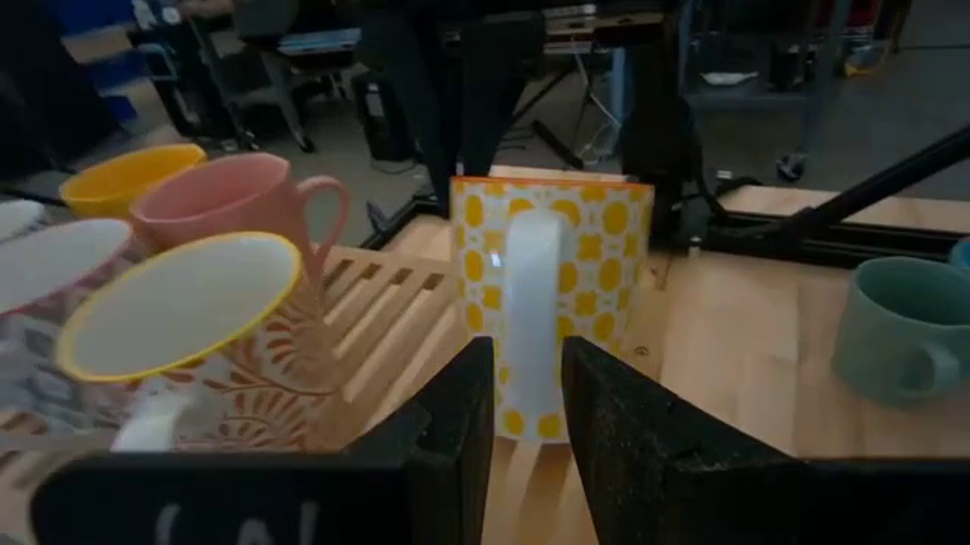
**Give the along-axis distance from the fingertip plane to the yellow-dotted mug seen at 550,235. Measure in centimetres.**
5.6 cm

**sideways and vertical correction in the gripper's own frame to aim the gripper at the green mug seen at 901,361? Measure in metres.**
right by 0.306 m, down by 0.133 m

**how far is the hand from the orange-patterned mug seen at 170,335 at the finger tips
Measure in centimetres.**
16.0 cm

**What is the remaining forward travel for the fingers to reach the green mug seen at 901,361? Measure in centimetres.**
23.3 cm

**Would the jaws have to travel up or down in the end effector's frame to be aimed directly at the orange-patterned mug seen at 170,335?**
down

